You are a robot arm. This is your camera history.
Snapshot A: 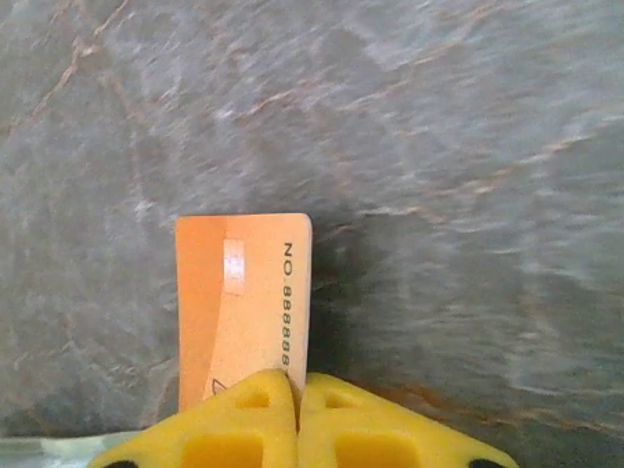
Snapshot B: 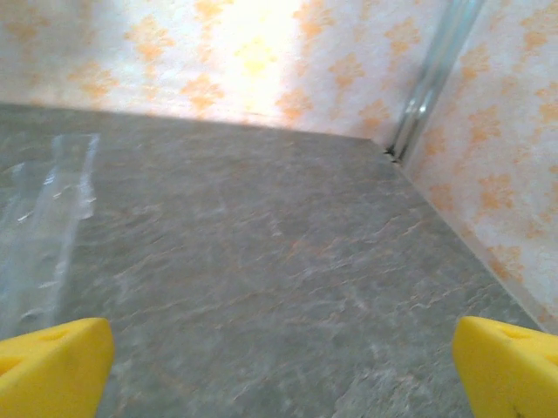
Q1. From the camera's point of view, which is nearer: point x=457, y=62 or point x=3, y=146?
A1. point x=3, y=146

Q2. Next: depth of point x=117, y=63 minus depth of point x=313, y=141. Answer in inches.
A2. -3.3

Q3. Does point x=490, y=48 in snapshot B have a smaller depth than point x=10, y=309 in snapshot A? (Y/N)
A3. N

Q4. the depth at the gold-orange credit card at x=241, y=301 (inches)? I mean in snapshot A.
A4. 4.1

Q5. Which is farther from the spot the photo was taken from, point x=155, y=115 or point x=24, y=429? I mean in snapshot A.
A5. point x=24, y=429

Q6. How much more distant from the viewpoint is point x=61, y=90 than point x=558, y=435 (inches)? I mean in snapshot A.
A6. 3.2

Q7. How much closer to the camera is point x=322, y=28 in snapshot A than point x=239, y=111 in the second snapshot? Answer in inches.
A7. 16.9

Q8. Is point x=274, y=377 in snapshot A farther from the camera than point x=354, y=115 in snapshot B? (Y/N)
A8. N

